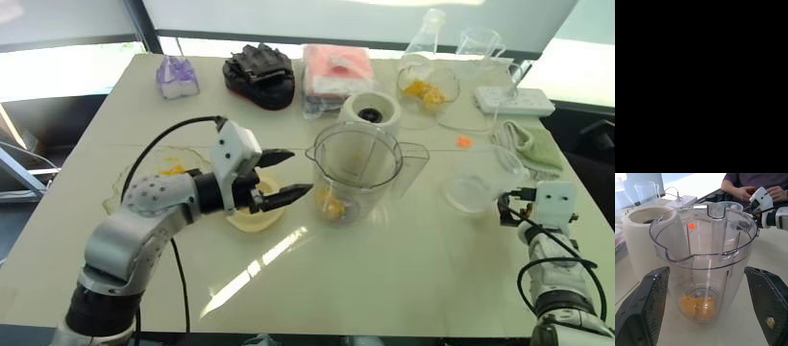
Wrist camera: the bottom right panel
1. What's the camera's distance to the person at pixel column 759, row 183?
about 980 mm
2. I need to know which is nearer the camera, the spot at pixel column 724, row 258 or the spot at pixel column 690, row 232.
the spot at pixel column 724, row 258
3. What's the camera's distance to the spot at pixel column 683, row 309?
about 231 mm
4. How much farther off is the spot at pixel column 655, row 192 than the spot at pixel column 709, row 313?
about 453 mm
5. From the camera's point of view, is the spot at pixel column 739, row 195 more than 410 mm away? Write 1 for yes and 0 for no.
1
